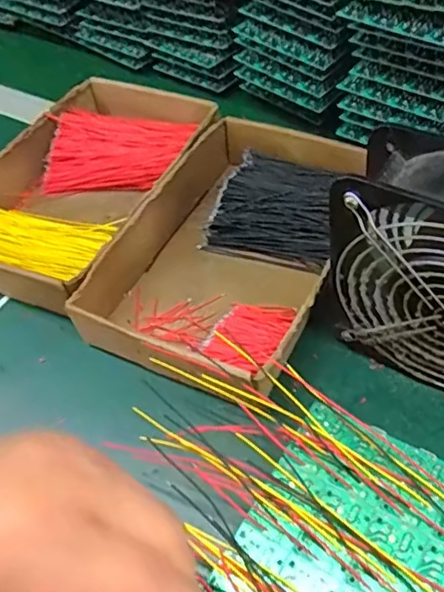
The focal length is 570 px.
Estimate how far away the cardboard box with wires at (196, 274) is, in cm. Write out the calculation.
Edges: (270, 124), (165, 376)
Actual size ≈ 21.0 cm
Size in pixels = sqrt((270 - 165)^2 + (376 - 124)^2) = 273 px
Depth = focal length * actual size / size in pixels = 570 * 21.0 / 273 = 43.8 cm
